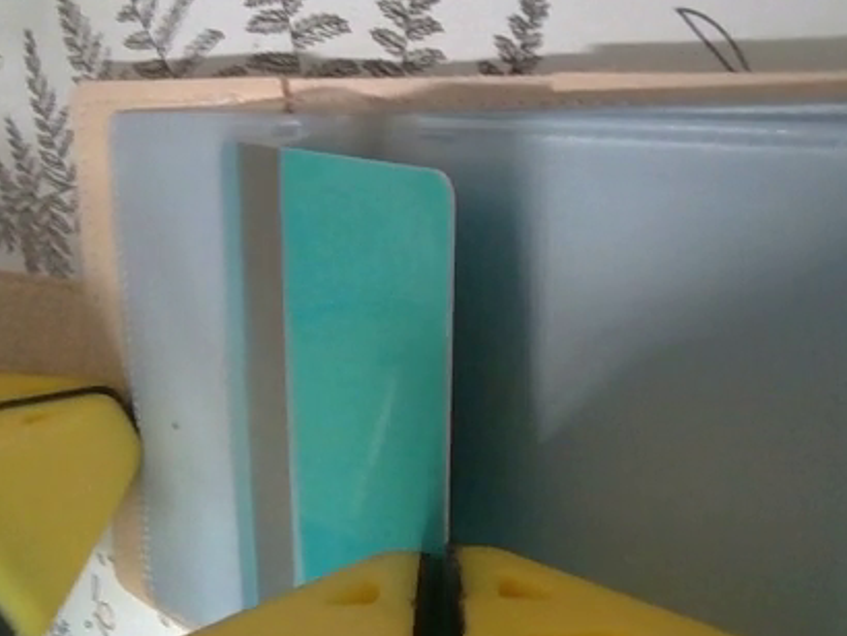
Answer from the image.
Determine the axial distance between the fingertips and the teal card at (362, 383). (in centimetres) 1.8 centimetres
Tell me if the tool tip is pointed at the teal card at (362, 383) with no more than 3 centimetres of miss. yes
